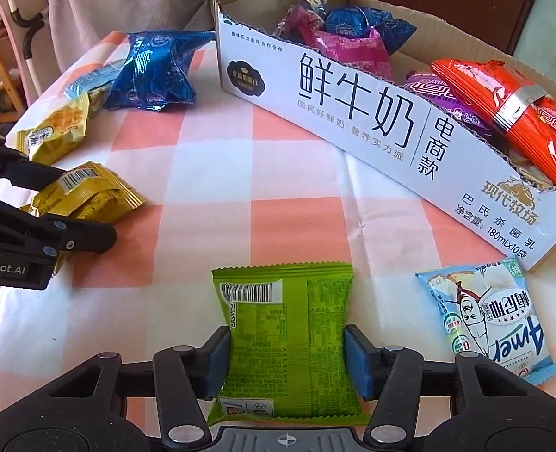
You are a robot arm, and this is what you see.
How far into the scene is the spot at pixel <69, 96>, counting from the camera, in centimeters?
28.3 centimeters

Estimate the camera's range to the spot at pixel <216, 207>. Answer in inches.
8.2 inches

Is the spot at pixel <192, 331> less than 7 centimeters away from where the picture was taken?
No

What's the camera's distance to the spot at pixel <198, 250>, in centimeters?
19.1 centimeters

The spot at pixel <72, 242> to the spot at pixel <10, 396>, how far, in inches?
4.1 inches

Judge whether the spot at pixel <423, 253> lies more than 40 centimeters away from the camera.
No

